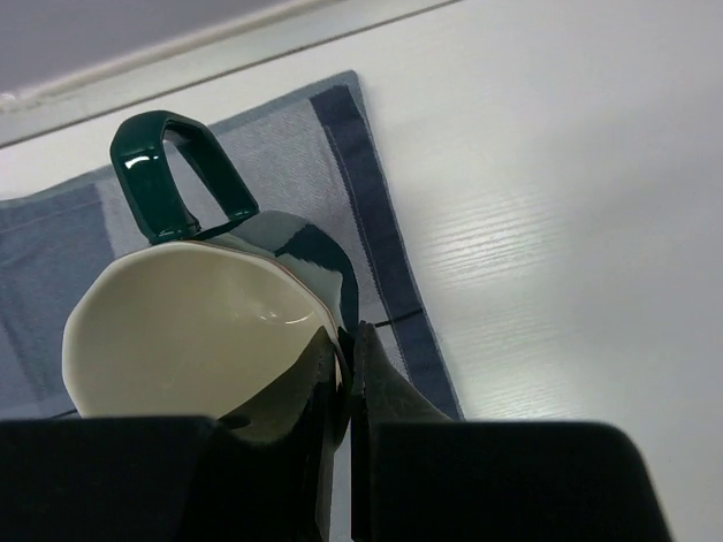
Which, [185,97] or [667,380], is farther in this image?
[185,97]

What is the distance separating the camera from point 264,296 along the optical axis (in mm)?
174

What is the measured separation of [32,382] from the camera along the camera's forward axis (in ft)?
0.992

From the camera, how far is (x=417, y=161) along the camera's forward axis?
27.4 centimetres

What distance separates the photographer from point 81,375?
0.437ft

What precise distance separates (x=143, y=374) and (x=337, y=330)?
70 mm

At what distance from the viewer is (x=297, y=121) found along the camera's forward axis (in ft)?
0.910

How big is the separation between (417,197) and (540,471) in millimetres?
251

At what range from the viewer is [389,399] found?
84 millimetres

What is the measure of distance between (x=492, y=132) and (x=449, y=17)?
0.073 meters

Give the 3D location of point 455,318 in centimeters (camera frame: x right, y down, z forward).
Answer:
(5.7, 2.9, 27.4)

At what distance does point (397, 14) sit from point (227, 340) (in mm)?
220

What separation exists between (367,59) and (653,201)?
188 mm

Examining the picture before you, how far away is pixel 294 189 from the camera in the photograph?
0.279m

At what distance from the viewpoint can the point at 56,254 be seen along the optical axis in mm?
296

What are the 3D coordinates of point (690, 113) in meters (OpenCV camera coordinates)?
(0.188, -0.090, 0.257)

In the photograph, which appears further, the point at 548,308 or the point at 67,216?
the point at 67,216

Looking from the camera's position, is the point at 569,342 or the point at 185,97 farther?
the point at 185,97

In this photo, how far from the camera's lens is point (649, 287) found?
26.3 centimetres

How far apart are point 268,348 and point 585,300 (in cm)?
19.1

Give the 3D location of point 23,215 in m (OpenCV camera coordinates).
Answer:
(-0.221, -0.036, 0.296)
